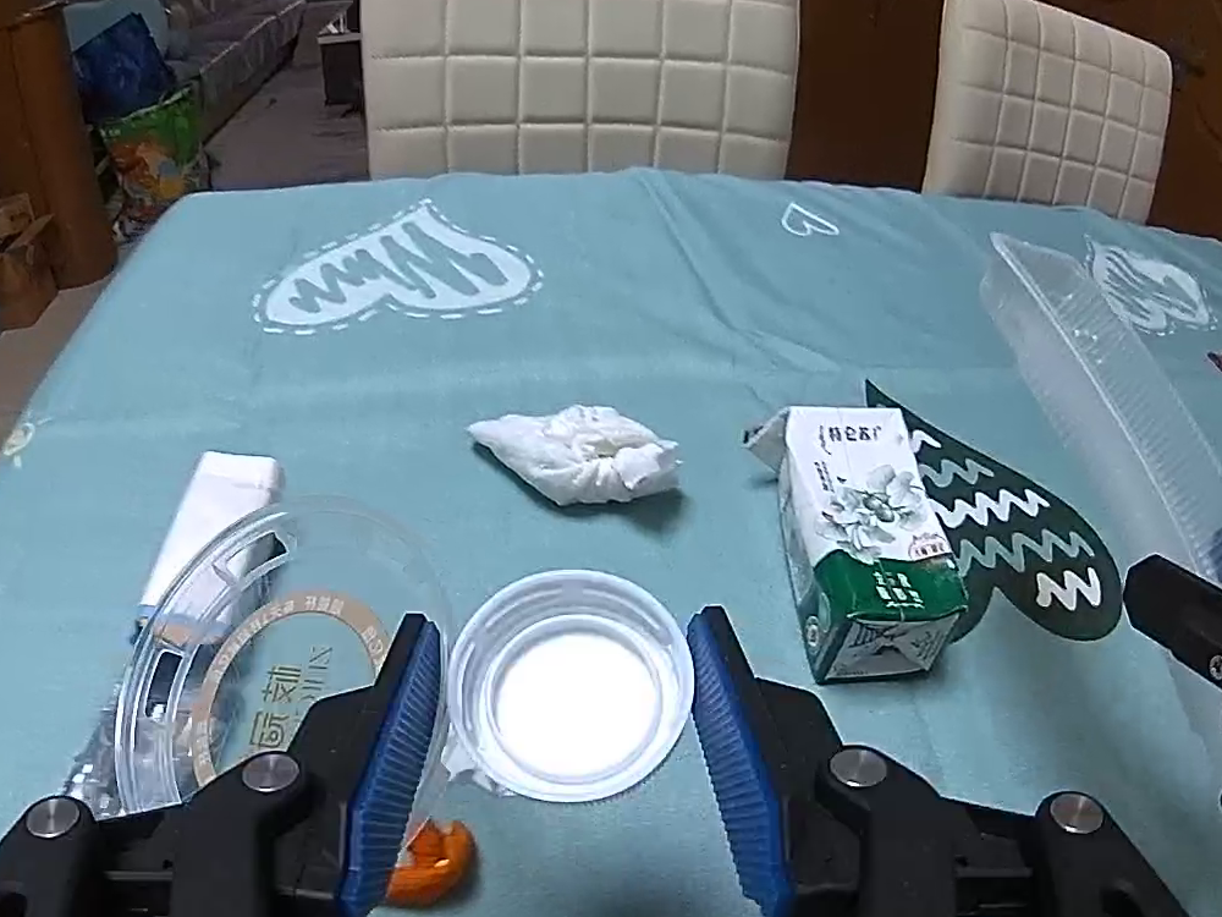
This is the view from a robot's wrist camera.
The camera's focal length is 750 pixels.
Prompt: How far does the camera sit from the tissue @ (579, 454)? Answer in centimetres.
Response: Roughly 28.6 centimetres.

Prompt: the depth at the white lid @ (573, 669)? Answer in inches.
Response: That's 5.0 inches.

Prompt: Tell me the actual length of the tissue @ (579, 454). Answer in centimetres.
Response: Around 7.0 centimetres, longest side.

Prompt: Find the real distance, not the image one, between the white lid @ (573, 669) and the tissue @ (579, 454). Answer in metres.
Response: Best guess: 0.163 metres.

